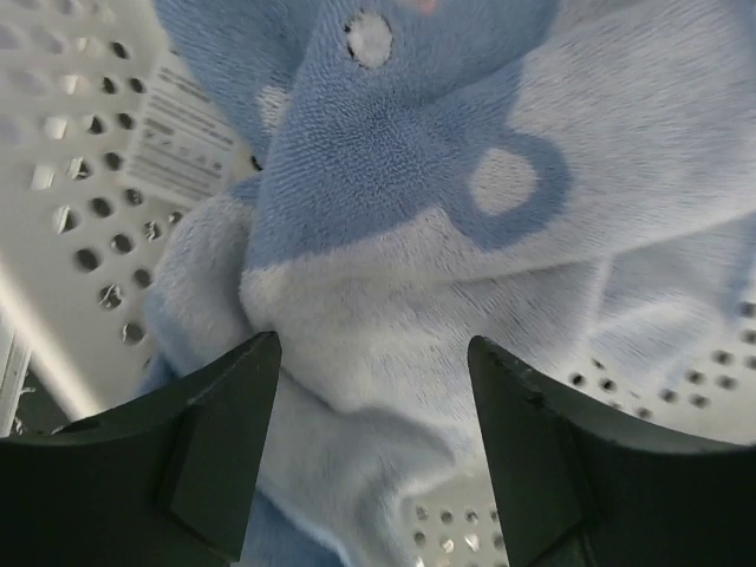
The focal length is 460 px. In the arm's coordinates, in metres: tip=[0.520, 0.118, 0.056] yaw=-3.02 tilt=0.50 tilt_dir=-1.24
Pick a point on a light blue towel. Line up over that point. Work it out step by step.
Light blue towel: pixel (473, 260)
Going straight down, the gripper lands at: (375, 342)
Error right in the image ≈ 0.029 m
Error up in the image ≈ 0.031 m
Image right, in the arm's axes = (cos(yaw), sin(yaw)) = (cos(-3.02), sin(-3.02)) = (-0.993, -0.121)
Image up, in the arm's axes = (-sin(yaw), cos(yaw)) = (0.121, -0.993)
Move = error right × image right + error up × image up = 0.029 × (-0.993, -0.121) + 0.031 × (0.121, -0.993) = (-0.025, -0.034) m
Goal = tip + move = (0.520, 0.118) + (-0.025, -0.034) = (0.495, 0.084) m
Distance to move = √((-0.025)² + (-0.034)²) = 0.042 m
Lined up before moving (within 0.02 m)? 0.042 ≥ 0.02, so no
